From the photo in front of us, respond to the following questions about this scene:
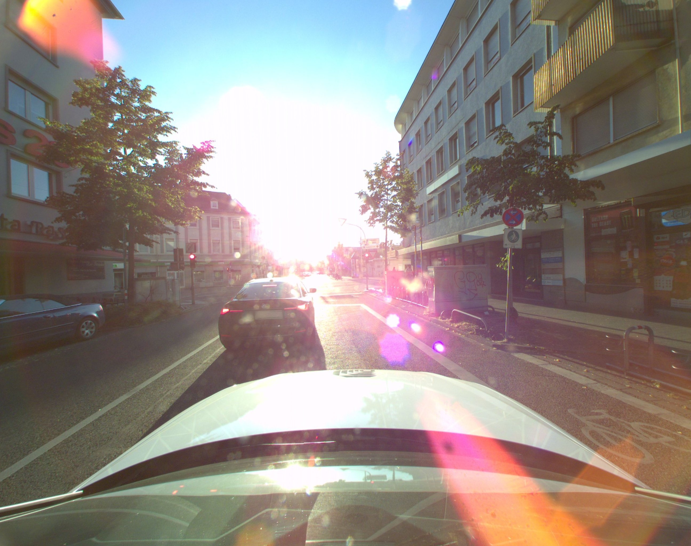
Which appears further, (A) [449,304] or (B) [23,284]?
(B) [23,284]

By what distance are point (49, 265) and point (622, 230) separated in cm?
2062

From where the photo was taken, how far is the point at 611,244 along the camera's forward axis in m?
7.93

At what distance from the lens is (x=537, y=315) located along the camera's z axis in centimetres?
778

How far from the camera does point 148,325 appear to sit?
914 cm

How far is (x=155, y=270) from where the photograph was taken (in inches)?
1384

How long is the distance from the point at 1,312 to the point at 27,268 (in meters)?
6.93

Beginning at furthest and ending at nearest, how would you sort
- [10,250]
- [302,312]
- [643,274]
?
[10,250] > [643,274] > [302,312]

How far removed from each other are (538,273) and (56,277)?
67.9ft

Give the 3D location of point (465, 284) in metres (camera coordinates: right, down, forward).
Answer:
(4.02, 0.44, 9.01)

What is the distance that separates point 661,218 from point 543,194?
4.20 m

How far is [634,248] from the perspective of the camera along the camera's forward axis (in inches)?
287

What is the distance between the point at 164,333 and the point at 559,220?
1347cm

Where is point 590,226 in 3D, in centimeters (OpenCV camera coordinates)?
(786, -145, 846)

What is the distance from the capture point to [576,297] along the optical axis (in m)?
8.98

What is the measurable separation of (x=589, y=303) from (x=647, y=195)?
3552 millimetres

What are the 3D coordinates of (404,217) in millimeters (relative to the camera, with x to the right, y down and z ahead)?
(3333, -3299, 15895)

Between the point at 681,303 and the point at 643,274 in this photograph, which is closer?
the point at 681,303

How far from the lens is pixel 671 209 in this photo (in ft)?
21.3

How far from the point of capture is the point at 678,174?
6.39 meters

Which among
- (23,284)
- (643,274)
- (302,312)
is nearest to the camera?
(302,312)

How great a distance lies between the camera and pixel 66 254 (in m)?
9.60

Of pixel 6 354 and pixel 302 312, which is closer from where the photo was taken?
pixel 302 312
